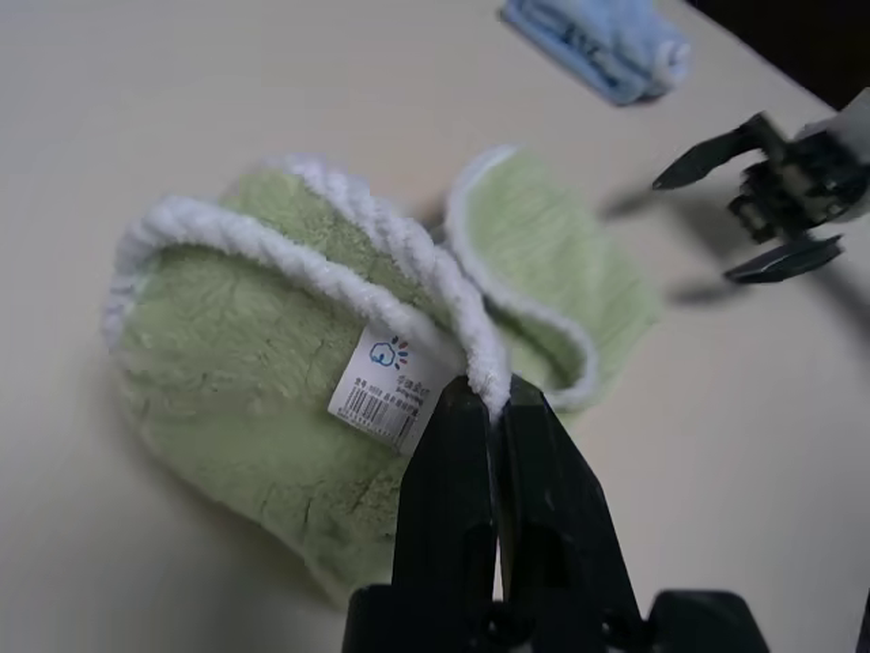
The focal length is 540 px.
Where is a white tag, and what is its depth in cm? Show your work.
Position in the image: (394, 389)
Endpoints: (367, 431), (416, 343)
Apparent size = √((416 - 367)² + (431 - 343)²) = 101 px
Physical size ≈ 2.4 cm
Depth = focal length × physical size / apparent size = 540 × 2.4 / 101 = 12.8 cm
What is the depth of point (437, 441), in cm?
9.0
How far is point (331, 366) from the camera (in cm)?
12.6
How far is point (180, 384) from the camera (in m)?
0.129
